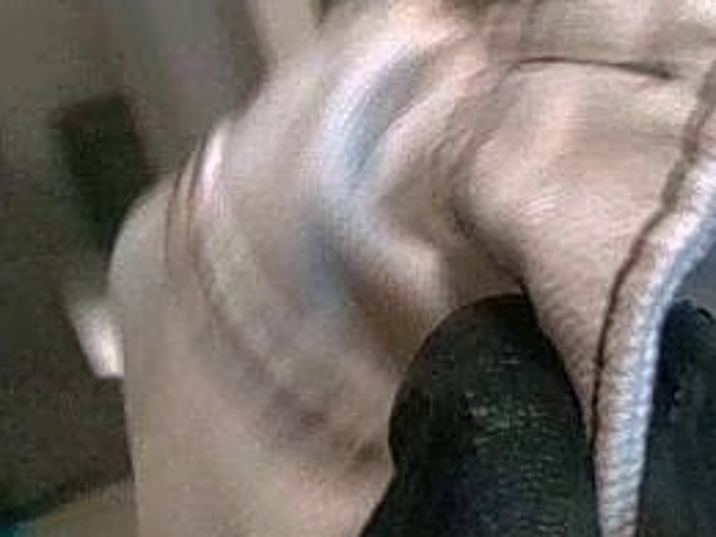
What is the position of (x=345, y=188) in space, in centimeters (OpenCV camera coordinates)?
(-0.1, -0.9, 12.8)

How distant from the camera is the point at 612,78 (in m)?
0.094

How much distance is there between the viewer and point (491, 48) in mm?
121

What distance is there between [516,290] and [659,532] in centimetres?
2.6

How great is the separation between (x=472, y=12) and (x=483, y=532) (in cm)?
8.0

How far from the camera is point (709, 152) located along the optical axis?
7.9 cm

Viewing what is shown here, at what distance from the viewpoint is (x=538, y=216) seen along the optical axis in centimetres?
8.2

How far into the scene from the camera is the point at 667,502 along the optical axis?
0.065 m

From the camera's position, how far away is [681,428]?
68 mm

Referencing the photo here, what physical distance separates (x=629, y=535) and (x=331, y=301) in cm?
6.5

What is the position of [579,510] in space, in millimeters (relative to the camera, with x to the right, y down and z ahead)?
(13, 14, 65)

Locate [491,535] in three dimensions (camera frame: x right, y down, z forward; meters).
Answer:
(0.008, 0.015, 0.063)

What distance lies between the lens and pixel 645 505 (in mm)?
67

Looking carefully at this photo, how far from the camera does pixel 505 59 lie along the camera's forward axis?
11.6 centimetres

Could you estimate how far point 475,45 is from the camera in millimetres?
125

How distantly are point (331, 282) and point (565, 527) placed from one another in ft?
0.217
